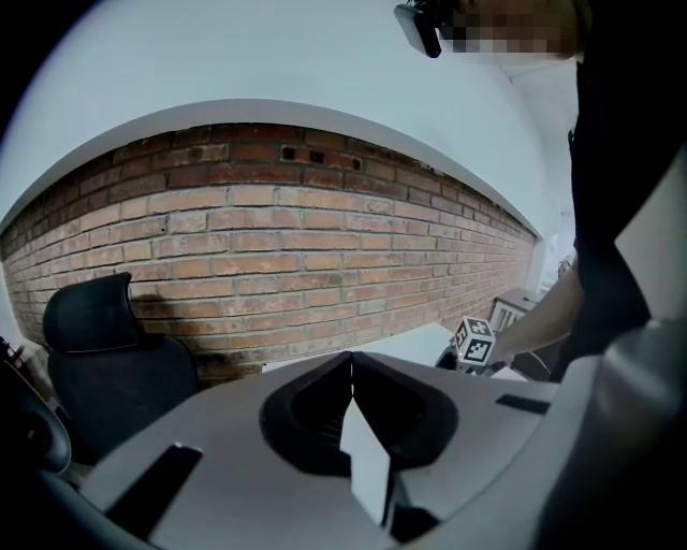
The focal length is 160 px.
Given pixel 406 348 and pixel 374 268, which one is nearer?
pixel 374 268

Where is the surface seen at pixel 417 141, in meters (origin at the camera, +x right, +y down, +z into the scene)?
(0.187, -0.347, 0.332)

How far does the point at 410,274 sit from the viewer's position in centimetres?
61.9

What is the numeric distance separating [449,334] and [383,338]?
337 mm

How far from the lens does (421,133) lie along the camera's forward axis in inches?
12.73

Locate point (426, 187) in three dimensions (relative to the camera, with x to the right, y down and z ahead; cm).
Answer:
(31.4, -33.4, 54.3)

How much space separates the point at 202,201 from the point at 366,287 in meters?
0.547

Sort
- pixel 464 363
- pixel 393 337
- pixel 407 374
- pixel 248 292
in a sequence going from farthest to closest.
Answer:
1. pixel 393 337
2. pixel 248 292
3. pixel 464 363
4. pixel 407 374

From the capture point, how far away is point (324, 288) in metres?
0.497

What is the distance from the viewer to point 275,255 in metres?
0.418

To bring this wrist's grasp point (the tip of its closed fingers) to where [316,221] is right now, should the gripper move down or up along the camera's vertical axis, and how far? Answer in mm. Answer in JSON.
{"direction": "up", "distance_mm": 199}

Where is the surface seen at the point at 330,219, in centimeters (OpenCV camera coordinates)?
(-4.3, -15.6, 44.8)

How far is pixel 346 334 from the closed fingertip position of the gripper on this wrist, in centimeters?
49.3

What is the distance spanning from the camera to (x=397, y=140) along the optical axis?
0.347 m

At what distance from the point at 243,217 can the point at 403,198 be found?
502 millimetres

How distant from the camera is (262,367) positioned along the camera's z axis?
482 millimetres

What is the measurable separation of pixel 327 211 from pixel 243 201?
22.7cm

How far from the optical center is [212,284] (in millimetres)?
368

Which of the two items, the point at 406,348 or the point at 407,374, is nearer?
the point at 407,374

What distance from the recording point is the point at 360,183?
450 millimetres

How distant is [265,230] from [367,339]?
535mm

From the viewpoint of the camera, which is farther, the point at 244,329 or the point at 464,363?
the point at 244,329

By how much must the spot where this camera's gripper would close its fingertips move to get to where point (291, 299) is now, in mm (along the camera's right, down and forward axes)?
(-167, 21, 355)

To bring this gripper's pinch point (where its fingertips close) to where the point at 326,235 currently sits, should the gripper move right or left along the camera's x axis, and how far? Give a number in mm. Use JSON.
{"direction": "left", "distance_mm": 60}

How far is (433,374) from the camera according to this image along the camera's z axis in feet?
0.227

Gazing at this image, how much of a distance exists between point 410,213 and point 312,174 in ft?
1.187

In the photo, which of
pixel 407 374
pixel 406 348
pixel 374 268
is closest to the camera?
pixel 407 374
